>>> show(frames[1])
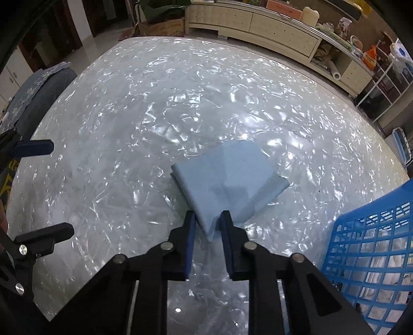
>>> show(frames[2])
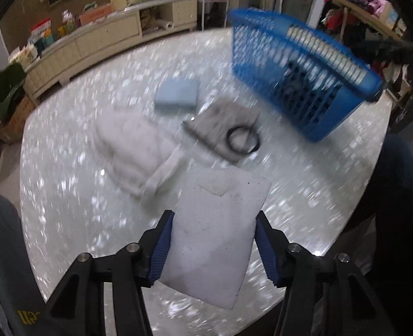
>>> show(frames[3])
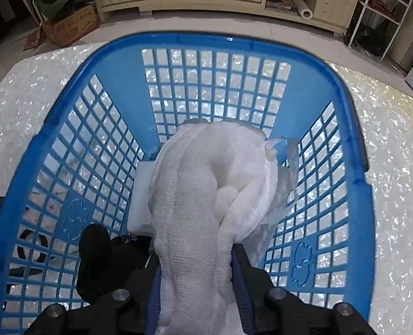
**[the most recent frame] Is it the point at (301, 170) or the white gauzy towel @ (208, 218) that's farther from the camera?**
I'd go with the point at (301, 170).

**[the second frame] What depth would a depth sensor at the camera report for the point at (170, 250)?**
Looks like 103 millimetres.

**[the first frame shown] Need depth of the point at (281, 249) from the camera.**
120 millimetres or so.

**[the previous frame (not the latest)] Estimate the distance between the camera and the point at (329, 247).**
The point at (329, 247) sits about 167 millimetres away.

